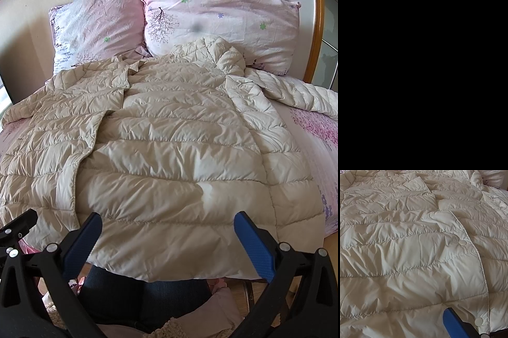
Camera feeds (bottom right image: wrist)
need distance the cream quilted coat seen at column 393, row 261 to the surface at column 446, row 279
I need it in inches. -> 2.4 in
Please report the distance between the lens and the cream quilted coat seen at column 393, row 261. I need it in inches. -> 5.7 in
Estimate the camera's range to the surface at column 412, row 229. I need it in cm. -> 17.3 cm
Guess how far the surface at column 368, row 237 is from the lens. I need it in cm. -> 15.9 cm
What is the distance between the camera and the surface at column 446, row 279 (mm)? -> 140 mm
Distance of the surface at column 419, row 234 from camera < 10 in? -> Yes
